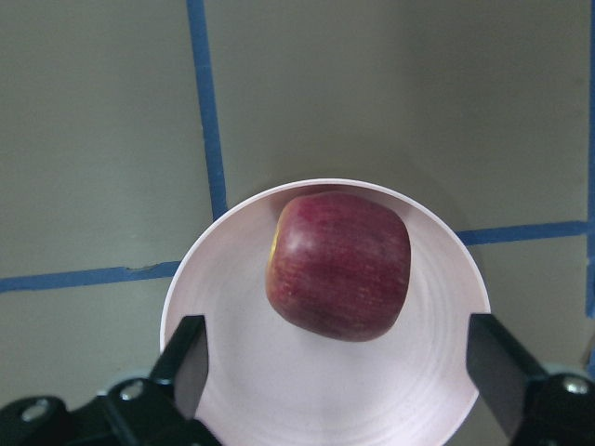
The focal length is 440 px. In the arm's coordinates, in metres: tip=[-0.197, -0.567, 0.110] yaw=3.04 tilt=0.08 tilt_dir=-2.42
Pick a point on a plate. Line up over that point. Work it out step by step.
Plate: at (285, 386)
Where the gripper would land: (327, 293)
Error right in the image ≈ -0.022 m
Error up in the image ≈ -0.089 m
Image right, in the arm's axes = (cos(yaw), sin(yaw)) = (cos(3.04), sin(3.04)) = (-0.995, 0.101)
Image up, in the arm's axes = (-sin(yaw), cos(yaw)) = (-0.101, -0.995)
Move = error right × image right + error up × image up = -0.022 × (-0.995, 0.101) + (-0.089) × (-0.101, -0.995) = (0.031, 0.086) m
Goal = tip + move = (-0.197, -0.567) + (0.031, 0.086) = (-0.166, -0.481) m
Length of the move = √(0.031² + 0.086²) = 0.091 m
Lined up before the move (within 0.02 m)? 0.091 ≥ 0.02, so no
